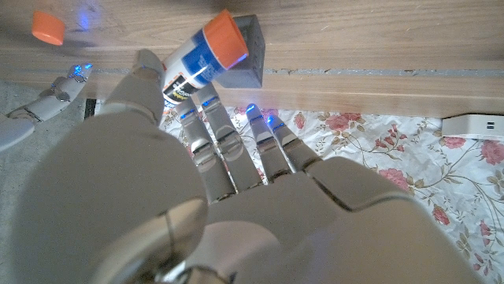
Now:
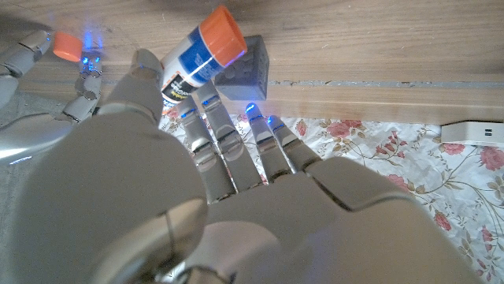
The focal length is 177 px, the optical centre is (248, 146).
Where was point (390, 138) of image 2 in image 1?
[389, 131]
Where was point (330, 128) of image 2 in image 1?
[329, 122]
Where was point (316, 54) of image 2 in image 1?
[315, 38]
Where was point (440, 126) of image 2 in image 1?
[441, 119]
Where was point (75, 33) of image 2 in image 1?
[56, 13]
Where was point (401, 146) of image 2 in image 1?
[401, 139]
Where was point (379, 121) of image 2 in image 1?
[379, 114]
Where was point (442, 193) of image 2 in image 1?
[442, 187]
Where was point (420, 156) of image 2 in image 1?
[420, 150]
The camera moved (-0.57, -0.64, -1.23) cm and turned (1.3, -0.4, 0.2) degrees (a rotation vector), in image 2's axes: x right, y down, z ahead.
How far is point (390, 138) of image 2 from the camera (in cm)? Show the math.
Same point in image 1: (389, 131)
Lens distortion: small
Corrected for the turn = (389, 131) rotated by (-1.3, 0.4, -0.2) degrees = (391, 134)
Parallax in y = 134 - 138 = -4 px, too small to triangulate
Depth by eye ~ 49.9 cm
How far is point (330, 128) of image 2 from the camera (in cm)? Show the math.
Same point in image 1: (329, 122)
Lens distortion: small
Corrected for the turn = (329, 122) rotated by (-1.3, 0.4, -0.2) degrees = (330, 126)
Parallax in y = 126 - 128 = -2 px, too small to triangulate
Depth by eye ~ 53.2 cm
